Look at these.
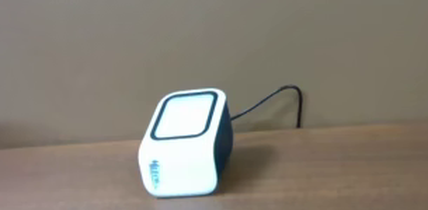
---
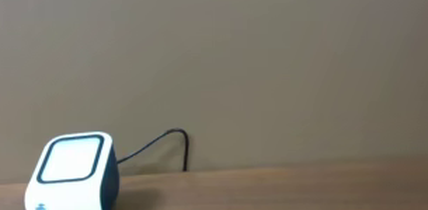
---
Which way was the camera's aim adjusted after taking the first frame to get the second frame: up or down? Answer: Up.
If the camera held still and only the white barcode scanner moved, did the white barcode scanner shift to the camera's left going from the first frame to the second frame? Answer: Yes.
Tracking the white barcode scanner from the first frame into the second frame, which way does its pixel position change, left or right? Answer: Left.
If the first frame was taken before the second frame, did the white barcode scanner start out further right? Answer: Yes.
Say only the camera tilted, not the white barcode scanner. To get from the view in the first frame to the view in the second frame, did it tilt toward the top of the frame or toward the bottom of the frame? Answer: Toward the top of the frame.
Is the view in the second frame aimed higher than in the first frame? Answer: Yes.
